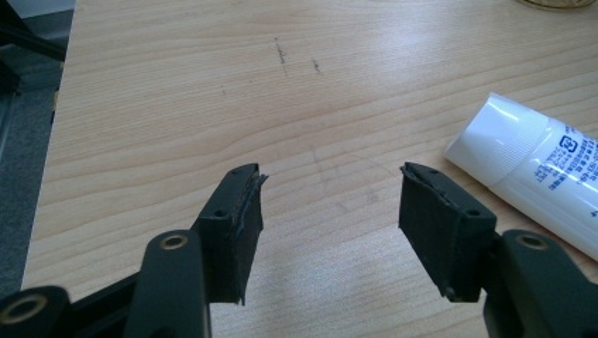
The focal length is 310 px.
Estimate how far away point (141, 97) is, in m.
0.20
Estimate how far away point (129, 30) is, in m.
0.24
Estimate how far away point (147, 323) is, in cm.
4.9
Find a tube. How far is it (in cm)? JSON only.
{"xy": [526, 154], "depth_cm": 12.3}
